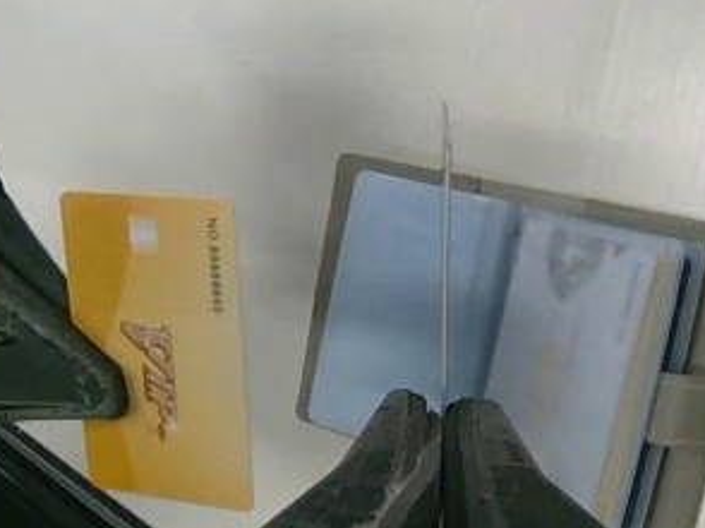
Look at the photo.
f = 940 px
The spot at (x=286, y=447) has a depth from the camera of 39.4 centimeters.
In this photo, of the spot at (x=471, y=356) and the spot at (x=29, y=99), the more distant one is the spot at (x=29, y=99).
The direct distance between the spot at (x=471, y=356) and the spot at (x=276, y=476) works out to 12.1 centimeters.
Between the spot at (x=286, y=447) and the spot at (x=555, y=157), the distance is 16.8 centimeters.
The z-distance from the camera to the spot at (x=555, y=157) is 31.1 centimeters.
The spot at (x=276, y=476) lies at roughly 39.7 centimeters from the camera.
Of the spot at (x=73, y=219) and the spot at (x=538, y=78), the one in front from the camera's view is the spot at (x=73, y=219).
A string stretched from the spot at (x=29, y=99) to the spot at (x=73, y=219) would measure 34.1 centimeters.
